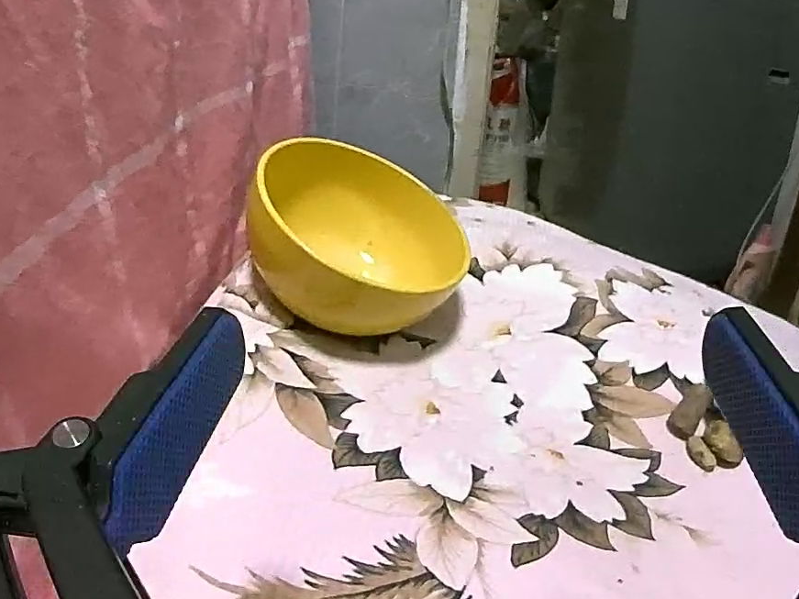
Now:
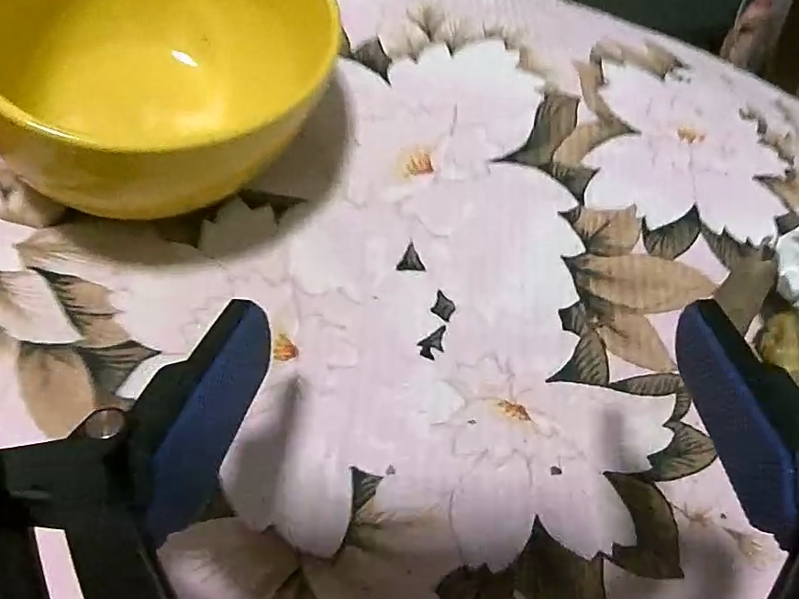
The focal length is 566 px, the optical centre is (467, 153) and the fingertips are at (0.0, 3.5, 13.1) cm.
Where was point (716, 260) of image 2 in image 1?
[677, 392]
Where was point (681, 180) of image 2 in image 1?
[658, 348]
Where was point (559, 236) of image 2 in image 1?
[582, 373]
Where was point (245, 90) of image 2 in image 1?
[398, 276]
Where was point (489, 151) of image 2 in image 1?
[543, 326]
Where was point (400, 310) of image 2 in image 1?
[493, 400]
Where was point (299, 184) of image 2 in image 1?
[433, 333]
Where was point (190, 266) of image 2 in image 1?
[373, 364]
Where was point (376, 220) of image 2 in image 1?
[478, 357]
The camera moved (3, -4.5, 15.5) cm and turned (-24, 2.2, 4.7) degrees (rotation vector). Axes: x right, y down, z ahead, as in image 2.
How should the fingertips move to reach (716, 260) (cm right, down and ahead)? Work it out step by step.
In image 1: (677, 392)
Lens distortion: too large to triangulate
Depth ~ 20.9 cm
Right of the camera ~ 10.0 cm
Down from the camera ~ 4.3 cm
Offset = (right, down, depth) - fingertips = (10.0, 4.3, 20.9) - (0.0, 3.5, 13.1) = (10.0, 0.8, 7.8) cm
If I closed now, would that point be between the fingertips? no
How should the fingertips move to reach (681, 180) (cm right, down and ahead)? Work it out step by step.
In image 1: (658, 348)
Lens distortion: too large to triangulate
Depth ~ 22.6 cm
Right of the camera ~ 9.0 cm
Down from the camera ~ 1.1 cm
Offset = (right, down, depth) - fingertips = (9.0, 1.1, 22.6) - (0.0, 3.5, 13.1) = (9.0, -2.4, 9.5) cm
If I closed now, would that point be between the fingertips? no
